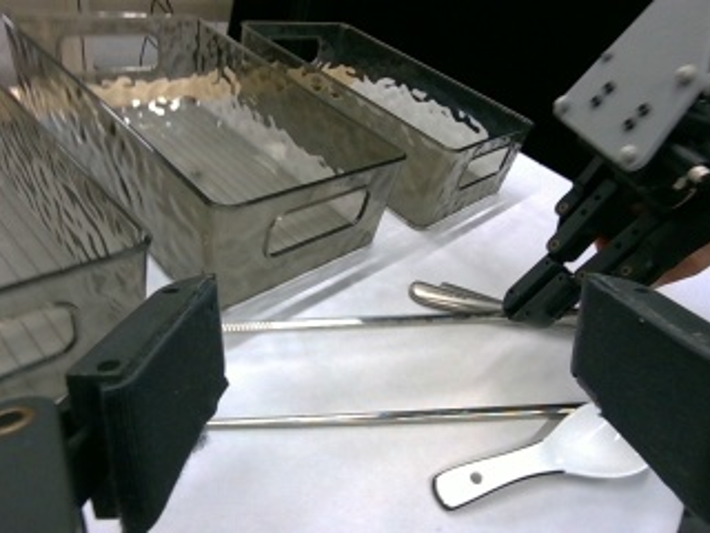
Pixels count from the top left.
i need the depth for the surface at (194, 67)
Answer in centimetres.
Answer:
Its depth is about 45.5 cm.
Depth estimate for the surface at (136, 121), please. Answer in centimetres.
Answer:
It's roughly 41.4 cm from the lens.
Is the surface at (256, 456) nearer to the point the photo was taken from than the surface at (132, 192)?
Answer:
yes
If you measured from the camera, would the surface at (422, 511) or the surface at (47, 34) be closer?
Answer:
the surface at (422, 511)
Estimate depth: the surface at (424, 394). Answer in centimetres.
Answer:
About 27.3 cm from the camera.
